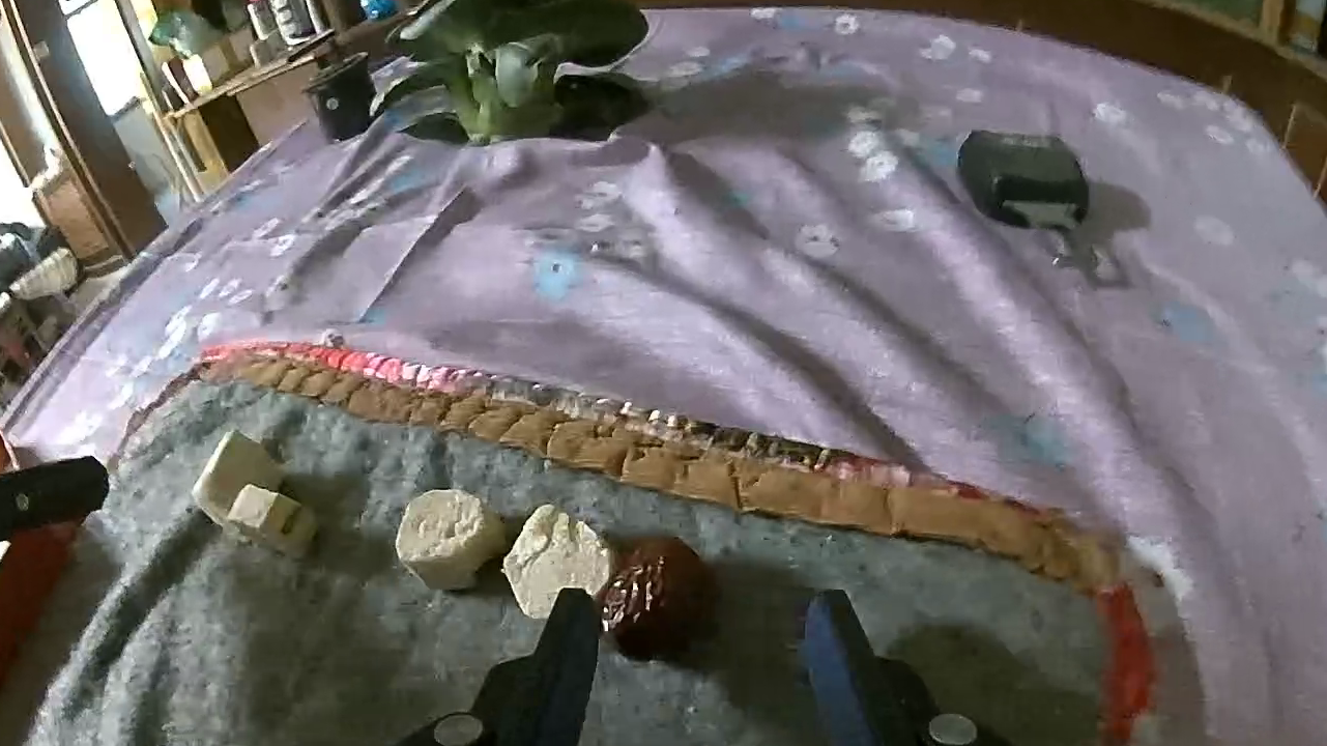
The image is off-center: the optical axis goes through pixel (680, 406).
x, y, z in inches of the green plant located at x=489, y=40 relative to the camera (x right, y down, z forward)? (-4.3, -8.6, 11.1)
